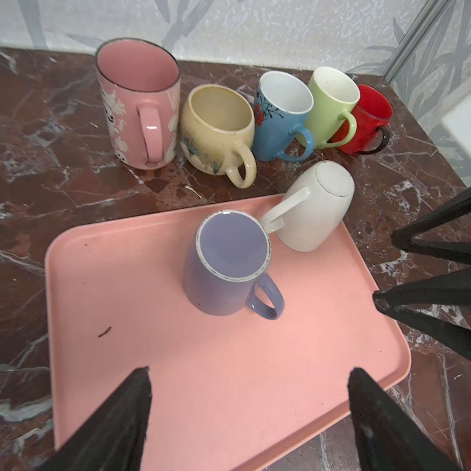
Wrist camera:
Input: need width of the cream mug at 216,113
Output: 9.4 centimetres
Input: how far apart the cream mug at 216,113 and the white mug at 305,218
Output: 19.2 centimetres
Input: Who is nearer to the camera, the white mug at 305,218 or the cream mug at 216,113?
Output: the white mug
